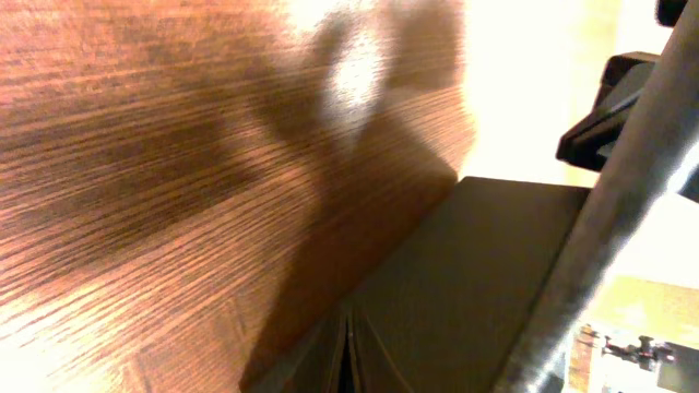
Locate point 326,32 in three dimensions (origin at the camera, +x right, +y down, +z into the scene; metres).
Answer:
(-0.010, -0.070, 0.149)

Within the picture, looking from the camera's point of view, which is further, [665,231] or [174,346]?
[665,231]

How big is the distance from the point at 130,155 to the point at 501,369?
13.9 centimetres

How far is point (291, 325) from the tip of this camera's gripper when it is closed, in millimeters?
71

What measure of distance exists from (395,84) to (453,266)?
99 millimetres

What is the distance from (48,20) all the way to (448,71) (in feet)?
0.663

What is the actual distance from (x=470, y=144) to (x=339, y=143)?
5.59 inches

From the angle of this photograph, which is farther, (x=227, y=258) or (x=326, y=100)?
(x=326, y=100)

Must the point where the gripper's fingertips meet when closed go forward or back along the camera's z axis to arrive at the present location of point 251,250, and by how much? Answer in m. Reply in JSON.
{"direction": "forward", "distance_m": 0.041}

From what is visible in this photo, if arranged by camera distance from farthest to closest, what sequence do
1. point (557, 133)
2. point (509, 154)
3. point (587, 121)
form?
point (557, 133) → point (509, 154) → point (587, 121)

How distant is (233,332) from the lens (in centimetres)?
13.5

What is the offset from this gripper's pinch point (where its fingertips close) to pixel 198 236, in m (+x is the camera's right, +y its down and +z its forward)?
(-0.050, -0.021, 0.024)

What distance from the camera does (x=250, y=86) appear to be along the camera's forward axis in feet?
0.415

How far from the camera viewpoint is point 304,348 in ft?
0.519

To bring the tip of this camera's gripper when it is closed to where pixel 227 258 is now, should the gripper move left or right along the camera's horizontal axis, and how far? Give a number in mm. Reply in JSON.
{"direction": "left", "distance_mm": 44}

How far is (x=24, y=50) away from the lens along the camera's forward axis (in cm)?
8.3

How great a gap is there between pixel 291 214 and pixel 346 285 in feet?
0.182

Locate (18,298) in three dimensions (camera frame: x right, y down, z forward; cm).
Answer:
(-8.3, 2.5, 8.8)

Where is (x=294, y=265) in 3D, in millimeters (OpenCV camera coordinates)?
(-24, 29, 154)

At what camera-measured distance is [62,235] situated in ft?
0.303

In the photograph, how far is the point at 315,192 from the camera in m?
0.157

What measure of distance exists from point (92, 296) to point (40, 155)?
0.133 feet

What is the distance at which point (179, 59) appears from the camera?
0.108 meters

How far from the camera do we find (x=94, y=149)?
0.095 metres

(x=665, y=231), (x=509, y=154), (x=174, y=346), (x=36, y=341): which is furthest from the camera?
(x=665, y=231)

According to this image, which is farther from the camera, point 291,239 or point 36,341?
point 291,239

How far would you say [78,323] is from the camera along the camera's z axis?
9.8cm
